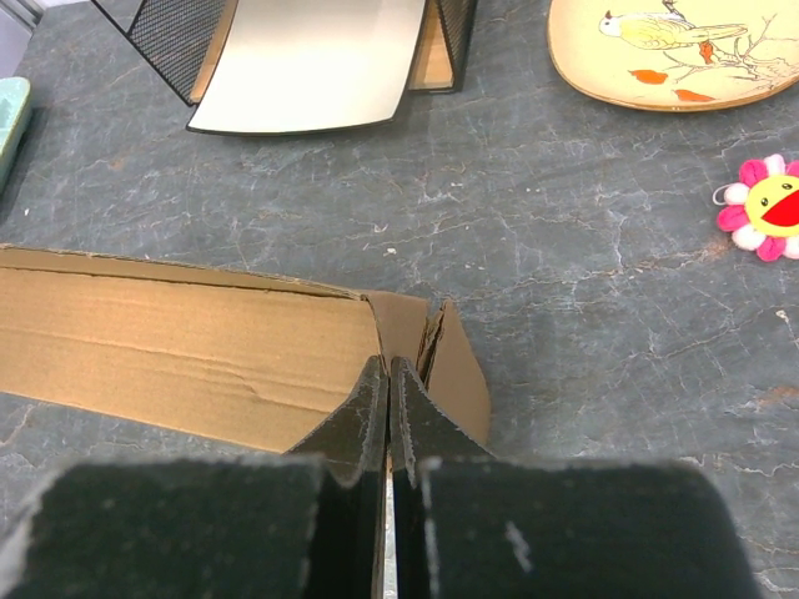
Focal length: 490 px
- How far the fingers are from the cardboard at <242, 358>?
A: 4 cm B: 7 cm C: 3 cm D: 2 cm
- B
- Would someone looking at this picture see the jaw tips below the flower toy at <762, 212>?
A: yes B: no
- A
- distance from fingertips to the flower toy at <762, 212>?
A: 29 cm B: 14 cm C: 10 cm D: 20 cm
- A
